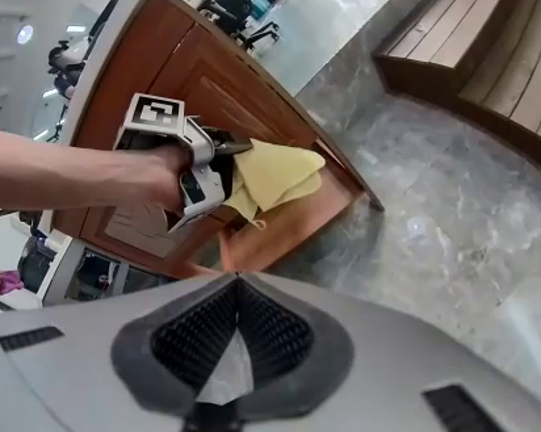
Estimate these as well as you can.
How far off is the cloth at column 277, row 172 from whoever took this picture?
12.5 in
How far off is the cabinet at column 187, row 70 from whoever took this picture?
8.5 in
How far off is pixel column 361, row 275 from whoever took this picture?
23.4 in
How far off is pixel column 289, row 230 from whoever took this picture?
26.5 in
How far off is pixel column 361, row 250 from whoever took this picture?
24.5 in
